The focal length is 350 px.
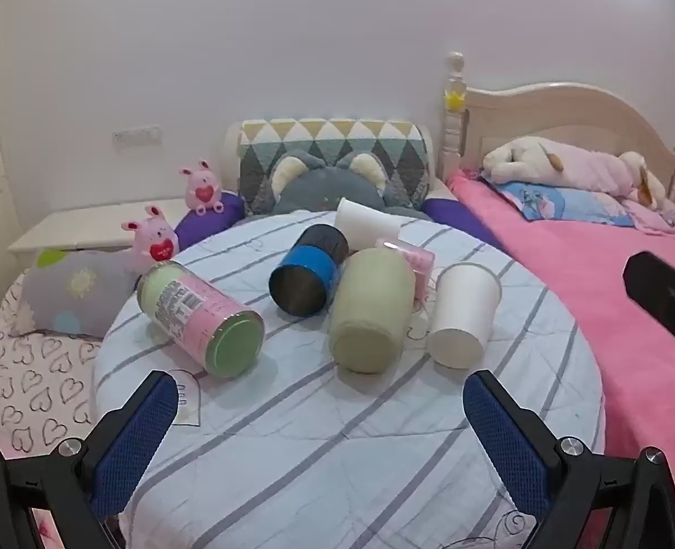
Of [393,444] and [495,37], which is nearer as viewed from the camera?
[393,444]

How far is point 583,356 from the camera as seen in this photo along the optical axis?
0.981 ft

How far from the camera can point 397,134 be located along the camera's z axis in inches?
45.16

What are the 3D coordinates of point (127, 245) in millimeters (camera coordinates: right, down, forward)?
(-748, -105, 1066)

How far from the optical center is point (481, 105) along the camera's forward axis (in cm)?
115.3

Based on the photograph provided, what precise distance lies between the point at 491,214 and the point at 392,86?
60.2cm

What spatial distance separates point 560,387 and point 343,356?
0.214 metres

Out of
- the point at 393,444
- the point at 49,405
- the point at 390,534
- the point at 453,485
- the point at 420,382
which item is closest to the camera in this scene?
the point at 390,534

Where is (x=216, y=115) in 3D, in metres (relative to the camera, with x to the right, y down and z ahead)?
(-0.460, -0.618, 1.177)

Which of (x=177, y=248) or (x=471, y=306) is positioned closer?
(x=471, y=306)

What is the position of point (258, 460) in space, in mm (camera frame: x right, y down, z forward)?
(-55, 134, 217)

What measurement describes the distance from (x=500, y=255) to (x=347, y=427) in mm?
374

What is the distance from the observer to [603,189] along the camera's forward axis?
3.692 ft

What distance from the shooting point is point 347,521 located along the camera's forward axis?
0.181m

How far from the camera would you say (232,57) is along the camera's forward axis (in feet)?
3.471

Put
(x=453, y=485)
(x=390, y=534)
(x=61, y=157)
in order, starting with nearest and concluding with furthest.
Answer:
(x=390, y=534), (x=453, y=485), (x=61, y=157)

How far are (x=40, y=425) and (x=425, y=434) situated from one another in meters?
0.930

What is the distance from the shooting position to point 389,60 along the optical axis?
1.099 metres

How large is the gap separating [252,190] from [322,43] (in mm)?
608

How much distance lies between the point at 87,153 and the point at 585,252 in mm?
1947

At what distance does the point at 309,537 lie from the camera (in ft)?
0.557

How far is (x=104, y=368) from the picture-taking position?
0.276 metres

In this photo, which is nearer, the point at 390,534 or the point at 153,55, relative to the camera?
the point at 390,534
